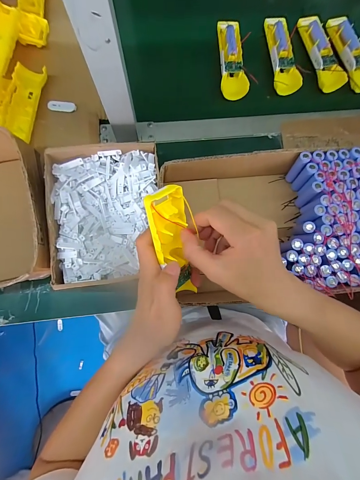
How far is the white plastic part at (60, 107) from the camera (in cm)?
43.0
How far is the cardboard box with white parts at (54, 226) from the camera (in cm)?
37.7
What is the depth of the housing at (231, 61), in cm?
44.9
